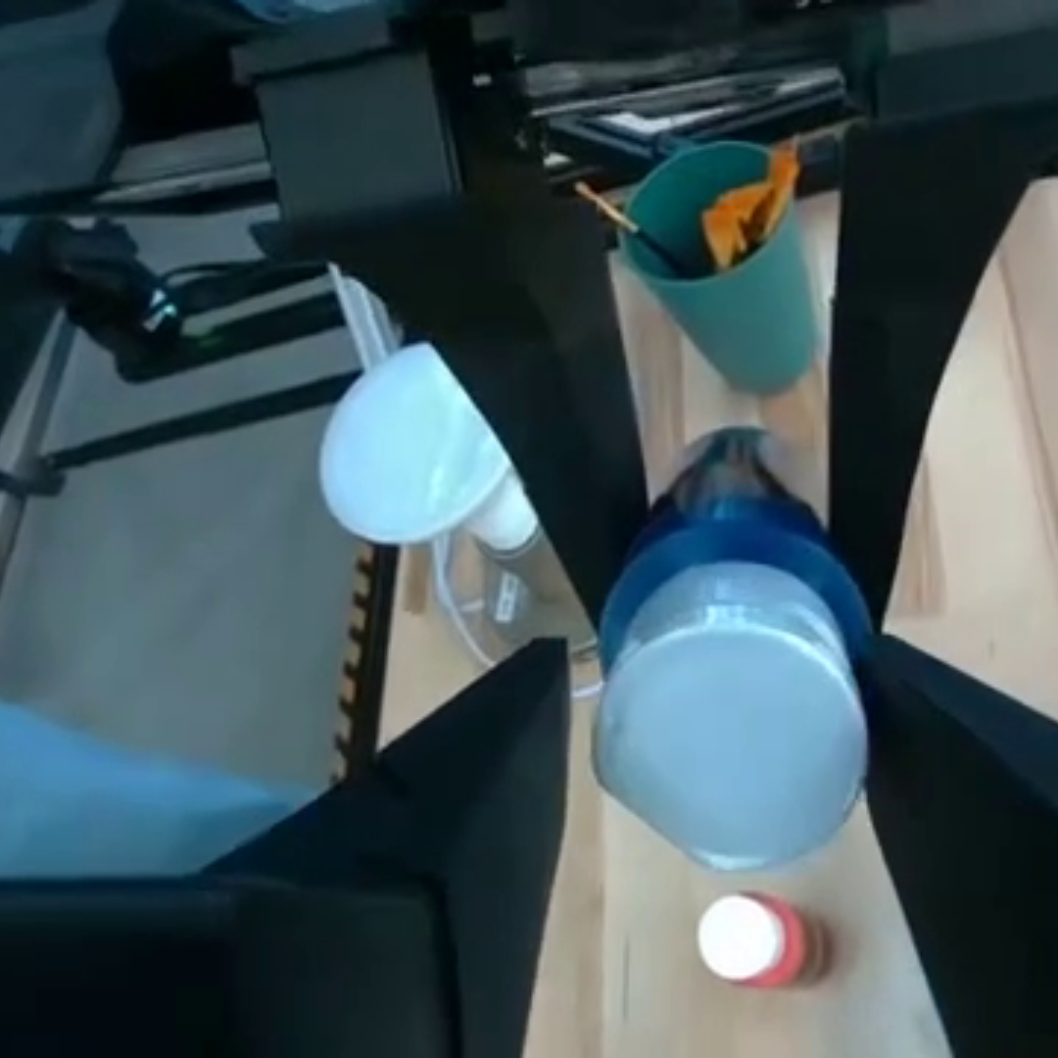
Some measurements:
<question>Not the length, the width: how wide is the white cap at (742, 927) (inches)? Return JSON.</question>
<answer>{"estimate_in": 1.2}</answer>
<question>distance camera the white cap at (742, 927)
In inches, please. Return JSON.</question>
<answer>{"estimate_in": 13.2}</answer>
